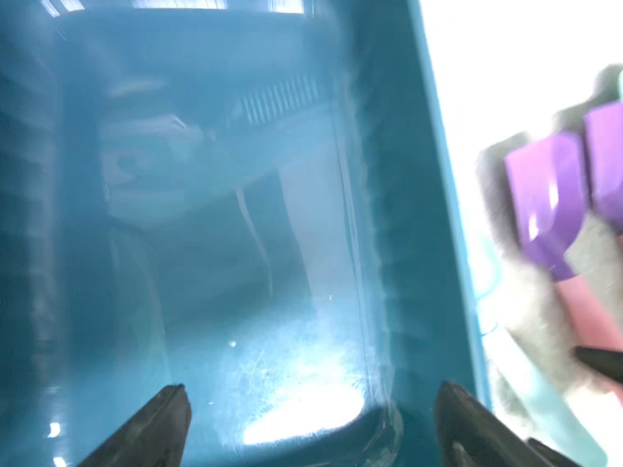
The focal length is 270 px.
right or left: gripper position relative to the shallow teal plastic storage box @ [191, 211] in the photo?
Right.
To get to the purple shovel @ [544, 167] in this view, which way must the shallow teal plastic storage box @ [191, 211] slide, left or right?
Right.
